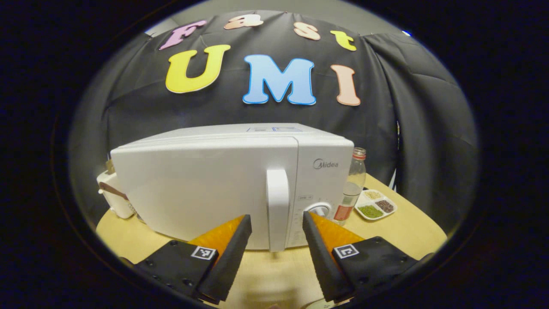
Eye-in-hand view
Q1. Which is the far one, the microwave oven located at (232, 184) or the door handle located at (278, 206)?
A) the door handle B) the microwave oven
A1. B

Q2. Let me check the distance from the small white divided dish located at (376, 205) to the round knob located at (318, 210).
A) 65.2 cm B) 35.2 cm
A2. B

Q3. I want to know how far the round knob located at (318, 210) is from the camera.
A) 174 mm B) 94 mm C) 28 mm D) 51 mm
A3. A

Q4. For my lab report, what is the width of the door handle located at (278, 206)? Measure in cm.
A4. 2.3 cm

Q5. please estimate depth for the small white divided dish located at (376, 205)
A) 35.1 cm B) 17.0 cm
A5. A

